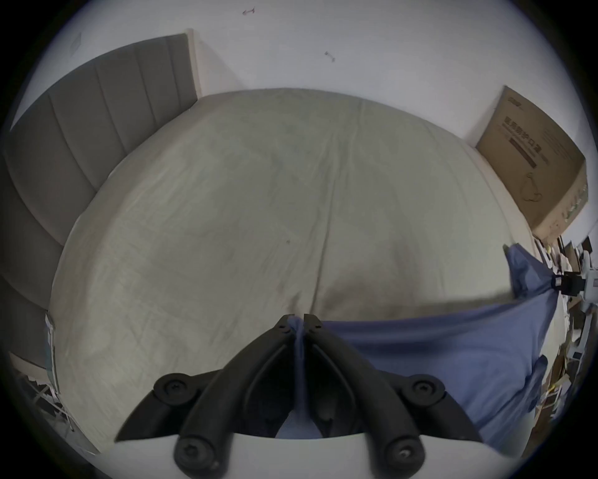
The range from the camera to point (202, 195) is 21 cm.
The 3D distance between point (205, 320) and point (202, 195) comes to 16 cm.
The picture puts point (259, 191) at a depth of 22 cm.
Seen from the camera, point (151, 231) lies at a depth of 18 cm.
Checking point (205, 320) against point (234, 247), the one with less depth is point (205, 320).
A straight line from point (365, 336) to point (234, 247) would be 15 cm long.
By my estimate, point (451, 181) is 28 cm from the camera.
